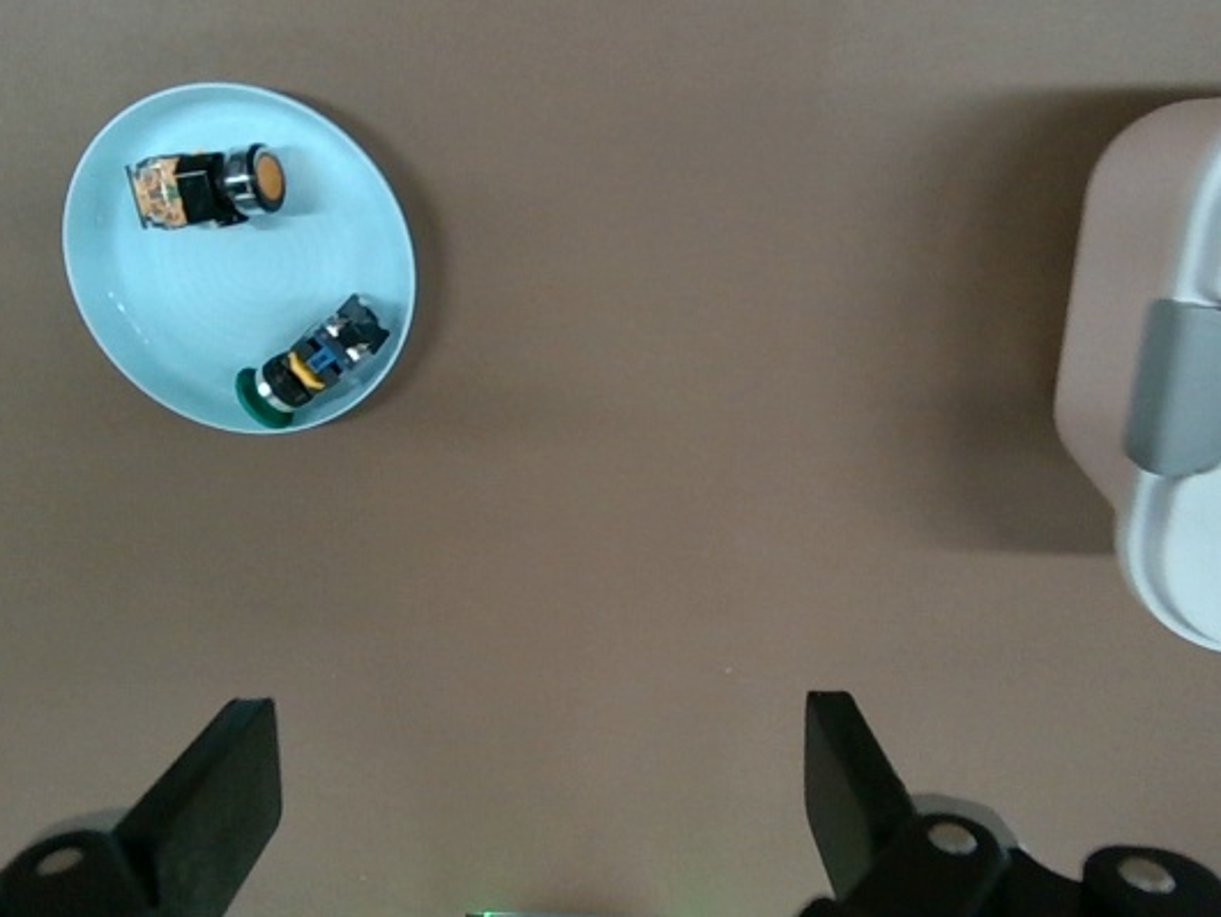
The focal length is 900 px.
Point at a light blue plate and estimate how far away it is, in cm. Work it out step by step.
Location: (194, 305)
Edges: (65, 258), (413, 258)
Apparent size = 413 − 65 = 348 px
True size ≈ 18.6 cm
Depth = focal length × true size ÷ apparent size = 900 × 18.6 ÷ 348 = 48.1 cm
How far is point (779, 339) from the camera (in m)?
0.480
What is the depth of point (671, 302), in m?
0.476
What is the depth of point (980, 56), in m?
0.430
